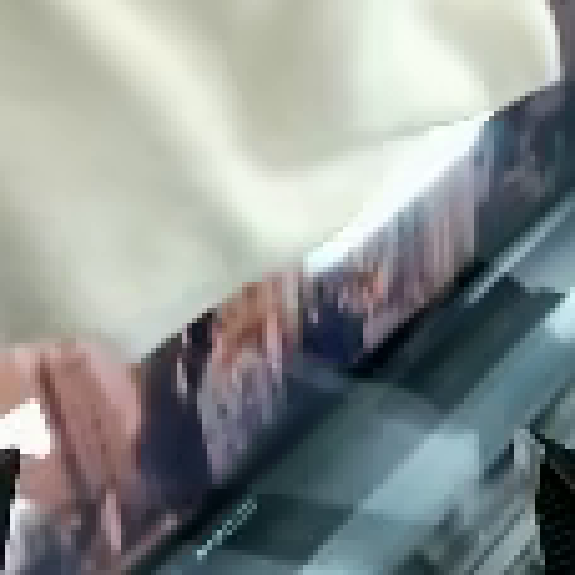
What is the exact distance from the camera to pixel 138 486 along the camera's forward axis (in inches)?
13.73

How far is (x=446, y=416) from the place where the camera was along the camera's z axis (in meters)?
0.455

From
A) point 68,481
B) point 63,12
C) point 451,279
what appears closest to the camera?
point 63,12

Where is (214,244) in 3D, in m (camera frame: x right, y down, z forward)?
(-0.014, -0.008, 0.224)

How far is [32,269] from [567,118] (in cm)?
34.4

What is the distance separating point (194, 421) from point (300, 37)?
17.6 centimetres

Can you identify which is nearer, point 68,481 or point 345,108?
point 345,108

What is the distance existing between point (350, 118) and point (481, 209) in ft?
0.842

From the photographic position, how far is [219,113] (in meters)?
0.212

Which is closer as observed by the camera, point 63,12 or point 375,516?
point 63,12

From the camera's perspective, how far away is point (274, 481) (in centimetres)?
40.4

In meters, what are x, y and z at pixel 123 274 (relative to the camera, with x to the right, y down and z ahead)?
(-0.030, -0.002, 0.221)

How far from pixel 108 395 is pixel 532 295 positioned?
23.2 cm

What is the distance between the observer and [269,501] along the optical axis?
0.400m

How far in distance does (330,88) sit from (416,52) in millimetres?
23

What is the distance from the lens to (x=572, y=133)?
1.692 feet

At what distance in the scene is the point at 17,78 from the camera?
0.189m

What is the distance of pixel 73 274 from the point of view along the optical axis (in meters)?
0.216

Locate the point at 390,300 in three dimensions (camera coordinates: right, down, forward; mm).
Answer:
(37, 5, 436)

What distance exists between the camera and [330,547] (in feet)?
1.337

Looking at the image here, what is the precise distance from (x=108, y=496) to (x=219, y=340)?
0.056 metres

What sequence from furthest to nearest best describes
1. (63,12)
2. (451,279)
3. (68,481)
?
(451,279) > (68,481) > (63,12)

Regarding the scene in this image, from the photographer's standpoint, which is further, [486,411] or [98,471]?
[486,411]
